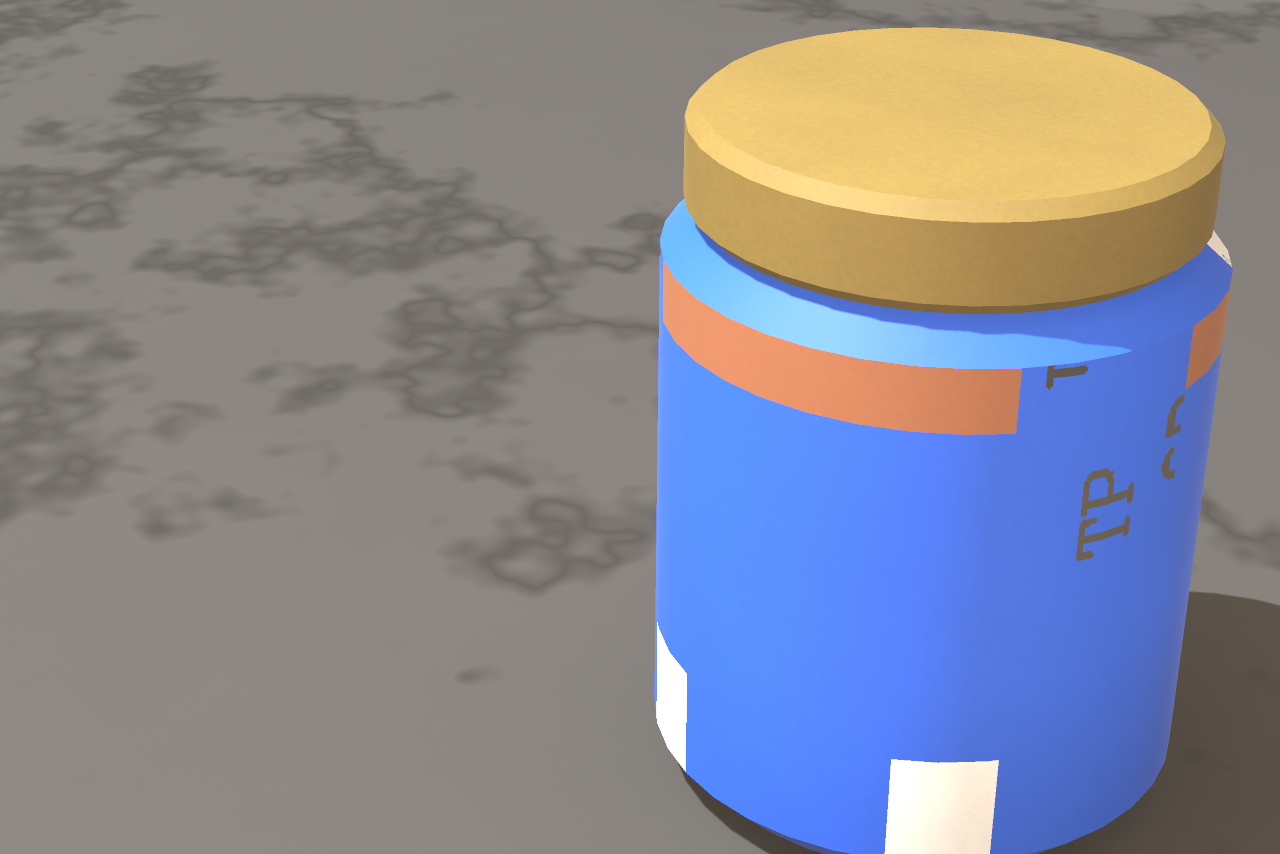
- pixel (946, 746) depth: 31.1cm.
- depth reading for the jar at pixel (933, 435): 28.9cm.
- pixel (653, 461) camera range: 43.5cm.
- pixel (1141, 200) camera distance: 28.5cm.
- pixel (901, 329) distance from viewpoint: 28.7cm.
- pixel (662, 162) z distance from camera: 57.1cm.
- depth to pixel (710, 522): 31.4cm.
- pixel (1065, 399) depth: 28.9cm.
